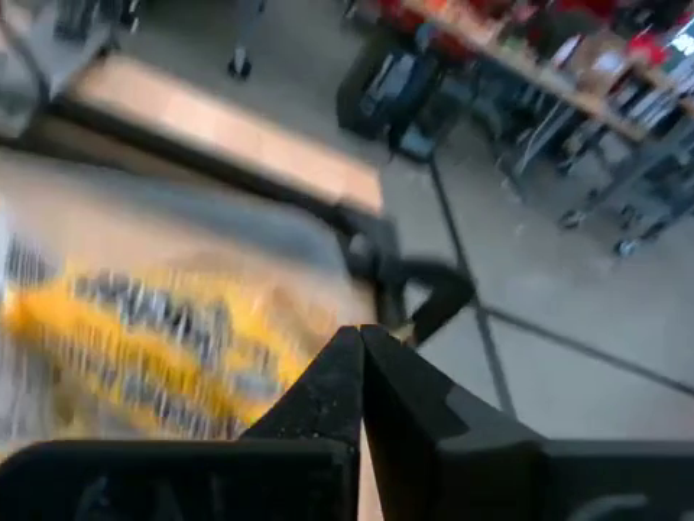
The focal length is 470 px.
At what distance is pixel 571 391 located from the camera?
203.7 centimetres

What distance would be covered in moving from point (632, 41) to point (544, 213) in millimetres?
1382

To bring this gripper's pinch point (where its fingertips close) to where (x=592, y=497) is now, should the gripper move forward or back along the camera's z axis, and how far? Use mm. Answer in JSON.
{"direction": "back", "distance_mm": 73}

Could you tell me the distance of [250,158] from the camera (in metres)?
0.435

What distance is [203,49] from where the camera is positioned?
238.3cm

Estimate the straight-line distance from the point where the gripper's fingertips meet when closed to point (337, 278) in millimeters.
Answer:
276

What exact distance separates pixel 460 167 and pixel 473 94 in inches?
24.12

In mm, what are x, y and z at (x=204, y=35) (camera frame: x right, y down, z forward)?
(-786, -1236, 2507)

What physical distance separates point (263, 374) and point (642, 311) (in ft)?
11.132

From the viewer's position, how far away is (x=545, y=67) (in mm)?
2835

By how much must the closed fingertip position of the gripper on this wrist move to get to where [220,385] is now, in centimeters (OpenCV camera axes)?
(-4.3, 2.2, 4.1)

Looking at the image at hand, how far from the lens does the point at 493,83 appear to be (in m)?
3.749

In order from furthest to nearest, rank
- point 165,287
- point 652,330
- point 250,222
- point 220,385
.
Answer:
point 652,330, point 250,222, point 165,287, point 220,385

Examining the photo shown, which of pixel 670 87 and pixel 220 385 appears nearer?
pixel 220 385

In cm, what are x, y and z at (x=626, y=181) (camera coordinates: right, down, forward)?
(183.2, -51.9, 321.7)

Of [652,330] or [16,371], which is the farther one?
[652,330]

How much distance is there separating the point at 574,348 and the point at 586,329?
249 mm

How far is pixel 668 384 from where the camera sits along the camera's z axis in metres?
2.532

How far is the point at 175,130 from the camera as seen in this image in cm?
40.4

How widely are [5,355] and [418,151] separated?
8.996ft

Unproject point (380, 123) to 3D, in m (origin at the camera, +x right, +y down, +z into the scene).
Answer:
(0.180, -0.753, 2.606)

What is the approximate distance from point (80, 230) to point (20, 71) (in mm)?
137

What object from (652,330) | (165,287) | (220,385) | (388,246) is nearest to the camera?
(220,385)

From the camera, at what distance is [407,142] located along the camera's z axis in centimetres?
273.0

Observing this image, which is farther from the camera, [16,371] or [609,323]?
[609,323]

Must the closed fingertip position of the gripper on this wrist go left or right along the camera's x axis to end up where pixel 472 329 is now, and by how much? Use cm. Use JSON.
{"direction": "right", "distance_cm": 50.9}

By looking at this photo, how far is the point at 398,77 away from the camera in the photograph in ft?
8.022
